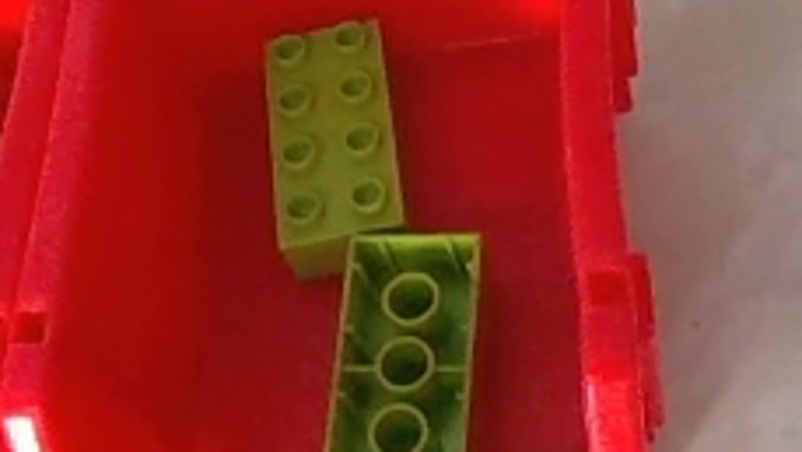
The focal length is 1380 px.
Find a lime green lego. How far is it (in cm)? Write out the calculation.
Position in the image: (397, 439)
Edges: (337, 362), (470, 373)
Apparent span = √((470 − 337)² + (373 − 362)²) = 133 px
Real span ≈ 3.1 cm
Distance from the camera = focal length × real span ÷ apparent span = 1380 × 3.1 ÷ 133 = 32.2 cm
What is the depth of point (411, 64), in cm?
37.4
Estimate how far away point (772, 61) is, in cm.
36.2
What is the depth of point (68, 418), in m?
0.27
